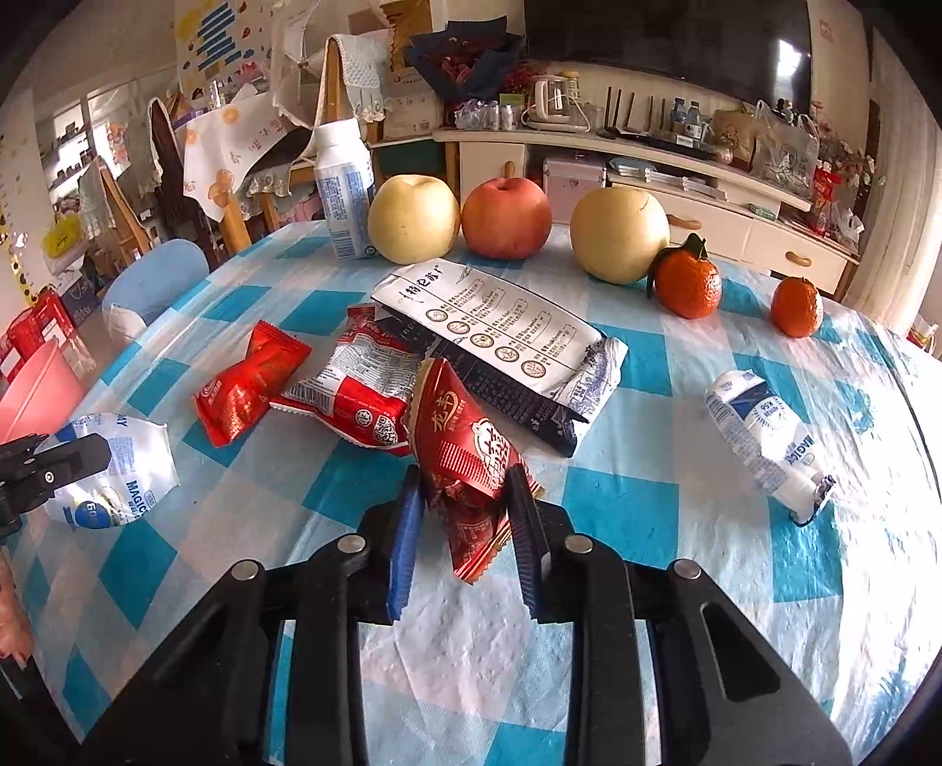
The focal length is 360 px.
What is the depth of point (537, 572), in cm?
7.3
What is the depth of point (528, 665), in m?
0.099
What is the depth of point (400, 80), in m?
1.095
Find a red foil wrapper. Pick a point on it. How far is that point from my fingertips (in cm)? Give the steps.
Where the fingertips would meet: pixel (468, 484), depth ≈ 12.9 cm
Red foil wrapper: pixel (463, 456), depth ≈ 10.7 cm
Ahead = object depth - fingertip depth = 10.7 - 12.9 = -2.2 cm
Right of the fingertips ≈ -0.2 cm
Down from the fingertips ≈ -1.5 cm
Straight-line distance = √(ahead² + right² + down²) = √((-2.2)² + (-0.2)² + (-1.5)²) = 2.7 cm
